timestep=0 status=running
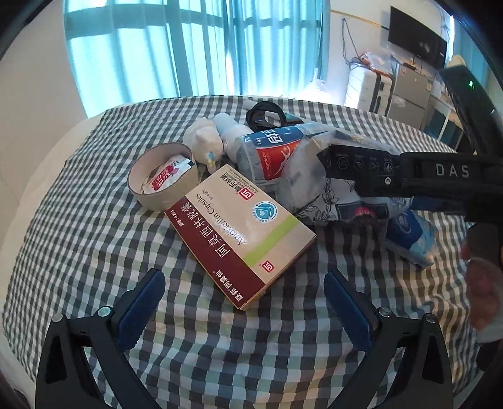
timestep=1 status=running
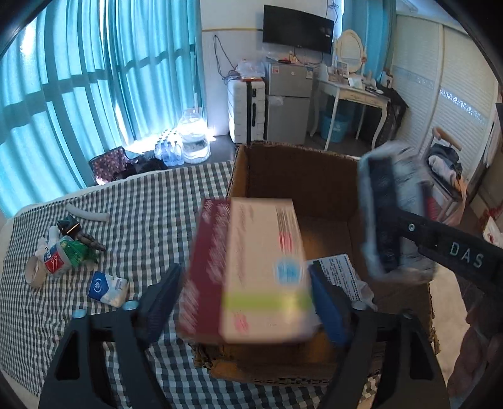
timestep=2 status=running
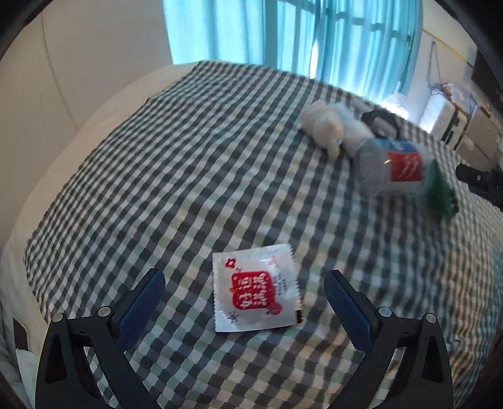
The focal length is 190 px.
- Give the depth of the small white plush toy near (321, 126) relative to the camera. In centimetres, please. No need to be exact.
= 18
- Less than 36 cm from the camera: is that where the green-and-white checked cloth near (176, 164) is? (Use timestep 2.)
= Yes
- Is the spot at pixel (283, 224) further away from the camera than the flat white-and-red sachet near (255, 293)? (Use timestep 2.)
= Yes
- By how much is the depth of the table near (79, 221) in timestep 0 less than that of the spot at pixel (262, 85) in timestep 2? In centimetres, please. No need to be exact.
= 10
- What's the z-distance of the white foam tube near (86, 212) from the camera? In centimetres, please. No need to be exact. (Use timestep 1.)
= 36
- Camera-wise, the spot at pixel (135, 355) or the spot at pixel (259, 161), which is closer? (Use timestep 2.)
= spot at pixel (135, 355)
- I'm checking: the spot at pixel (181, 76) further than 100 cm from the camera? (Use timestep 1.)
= Yes
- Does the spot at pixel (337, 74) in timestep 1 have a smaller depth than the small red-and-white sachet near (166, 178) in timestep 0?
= No
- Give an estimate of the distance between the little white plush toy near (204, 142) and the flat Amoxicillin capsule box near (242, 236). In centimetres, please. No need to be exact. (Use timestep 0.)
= 12
